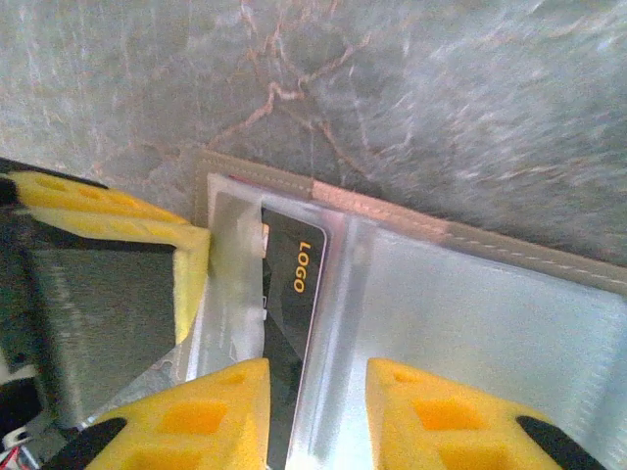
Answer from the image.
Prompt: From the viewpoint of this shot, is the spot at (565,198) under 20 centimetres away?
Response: Yes.

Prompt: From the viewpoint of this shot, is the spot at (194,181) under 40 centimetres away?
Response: Yes.

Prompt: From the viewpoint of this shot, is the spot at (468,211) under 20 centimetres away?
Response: Yes.

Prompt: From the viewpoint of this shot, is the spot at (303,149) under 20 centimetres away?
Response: Yes.

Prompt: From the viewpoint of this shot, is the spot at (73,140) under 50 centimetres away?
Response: Yes.

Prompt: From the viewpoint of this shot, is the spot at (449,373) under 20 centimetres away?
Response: Yes.

